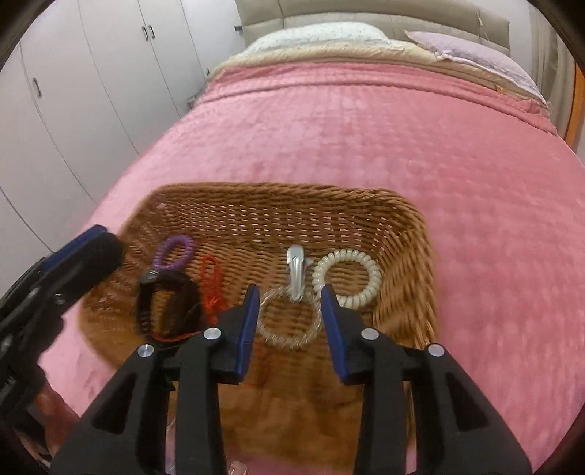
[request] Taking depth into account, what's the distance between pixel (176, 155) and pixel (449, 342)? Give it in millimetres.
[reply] About 549 mm apart.
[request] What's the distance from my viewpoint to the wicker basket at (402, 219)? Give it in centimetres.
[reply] Approximately 15.3 cm.
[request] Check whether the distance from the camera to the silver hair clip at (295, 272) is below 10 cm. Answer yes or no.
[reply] No.
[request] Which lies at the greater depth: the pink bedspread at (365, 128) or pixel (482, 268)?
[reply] I'd go with the pink bedspread at (365, 128).
